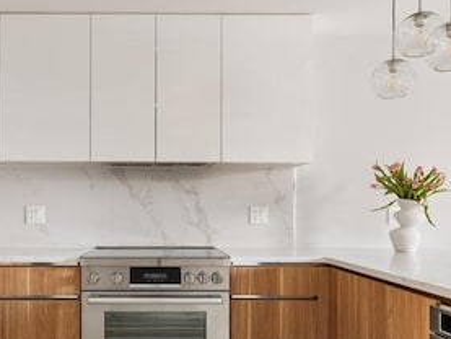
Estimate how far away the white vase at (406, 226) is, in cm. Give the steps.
Opposite edges: (410, 199), (401, 253)
Real span ≈ 28.4 cm
Apparent span = √((410 - 401)² + (253 - 199)²) = 55 px
Focal length ≈ 530 px
Distance = focal length · real span / apparent span = 530 · 28.4 / 55 = 273.7 cm
